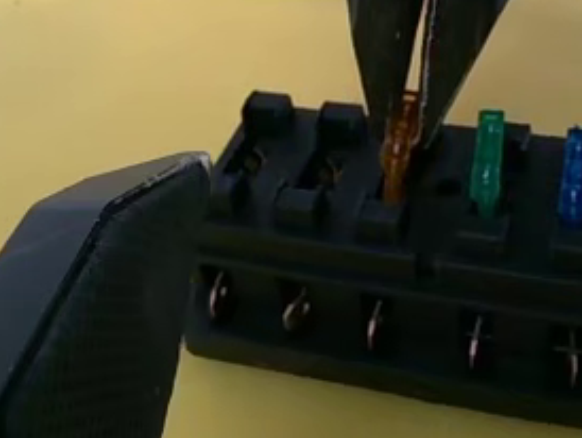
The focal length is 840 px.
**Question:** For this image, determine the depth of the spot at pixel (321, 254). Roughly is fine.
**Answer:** 148 millimetres.

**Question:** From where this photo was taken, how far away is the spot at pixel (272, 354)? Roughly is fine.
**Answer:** 159 millimetres.

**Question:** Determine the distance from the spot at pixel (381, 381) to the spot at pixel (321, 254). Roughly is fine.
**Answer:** 26 millimetres.

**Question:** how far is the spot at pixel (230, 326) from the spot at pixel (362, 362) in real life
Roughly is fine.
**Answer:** 26 millimetres.

